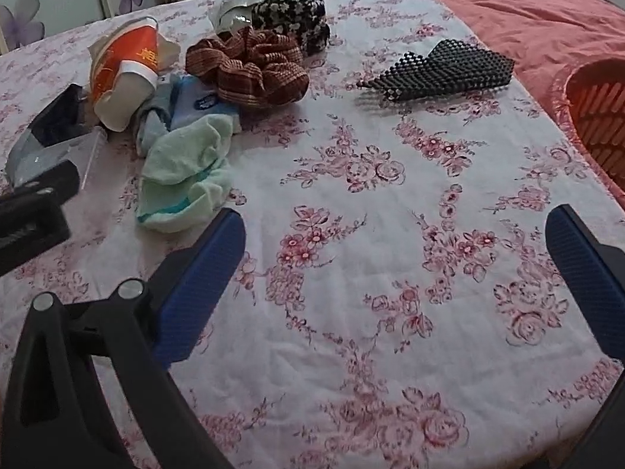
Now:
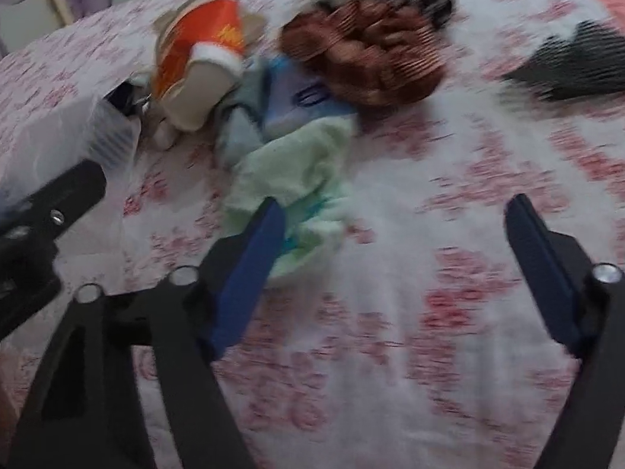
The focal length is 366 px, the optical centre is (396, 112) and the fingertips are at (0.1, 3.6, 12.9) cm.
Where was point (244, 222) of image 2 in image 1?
[153, 190]
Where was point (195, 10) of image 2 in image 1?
[124, 36]
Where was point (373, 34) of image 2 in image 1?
[255, 53]
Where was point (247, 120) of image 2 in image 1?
[159, 119]
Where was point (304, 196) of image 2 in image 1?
[198, 172]
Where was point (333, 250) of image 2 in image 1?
[214, 206]
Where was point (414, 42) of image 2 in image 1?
[287, 59]
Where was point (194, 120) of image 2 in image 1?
[119, 122]
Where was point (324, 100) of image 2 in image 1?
[216, 104]
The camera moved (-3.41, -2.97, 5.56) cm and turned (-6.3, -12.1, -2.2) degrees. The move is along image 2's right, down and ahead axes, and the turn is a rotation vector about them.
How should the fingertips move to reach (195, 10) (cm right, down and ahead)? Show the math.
Same point in image 1: (124, 36)
Lens distortion: too large to triangulate
Depth ≈ 20.4 cm
Right of the camera ≈ -13.0 cm
Down from the camera ≈ -6.6 cm
From the fingertips = (right, down, depth) - fingertips = (-13.0, -6.6, 20.4) - (0.1, 3.6, 12.9) = (-13.1, -10.2, 7.5) cm
Between the fingers? no
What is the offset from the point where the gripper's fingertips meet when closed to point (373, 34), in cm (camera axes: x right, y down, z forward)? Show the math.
Same point in image 1: (255, 53)
Lens distortion: too large to triangulate
Depth ≈ 20.5 cm
Right of the camera = (x - centre x) · depth / focal length = (373 - 396) · 20.5 / 366 = -1.3 cm
Down from the camera = (y - centre y) · depth / focal length = (34 - 112) · 20.5 / 366 = -4.4 cm
From the fingertips = (right, down, depth) - fingertips = (-1.3, -4.4, 20.5) - (0.1, 3.6, 12.9) = (-1.4, -8.0, 7.6) cm
Between the fingers? no
